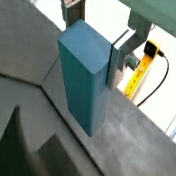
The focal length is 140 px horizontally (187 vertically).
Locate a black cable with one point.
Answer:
(168,68)

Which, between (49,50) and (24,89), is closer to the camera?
(24,89)

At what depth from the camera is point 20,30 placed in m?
0.412

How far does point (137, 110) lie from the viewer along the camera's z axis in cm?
44.4

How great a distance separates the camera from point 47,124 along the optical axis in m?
0.345

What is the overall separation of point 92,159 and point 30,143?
0.162 metres

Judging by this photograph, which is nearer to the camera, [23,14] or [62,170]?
[62,170]

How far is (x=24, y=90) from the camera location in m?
0.390

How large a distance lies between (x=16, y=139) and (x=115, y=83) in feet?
0.400

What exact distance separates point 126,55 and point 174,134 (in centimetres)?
43.9

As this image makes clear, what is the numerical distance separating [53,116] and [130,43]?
33.0 centimetres

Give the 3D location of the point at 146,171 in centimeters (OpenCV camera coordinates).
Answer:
(14.2, 15.3, 34.4)

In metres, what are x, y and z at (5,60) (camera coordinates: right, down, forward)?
(-0.217, -0.054, 0.366)

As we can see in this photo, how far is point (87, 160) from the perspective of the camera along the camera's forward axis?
1.143 ft

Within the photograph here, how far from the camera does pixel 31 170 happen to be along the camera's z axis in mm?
144

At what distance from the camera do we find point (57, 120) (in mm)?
395

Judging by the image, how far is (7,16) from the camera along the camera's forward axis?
14.91 inches

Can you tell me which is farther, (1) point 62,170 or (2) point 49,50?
(2) point 49,50
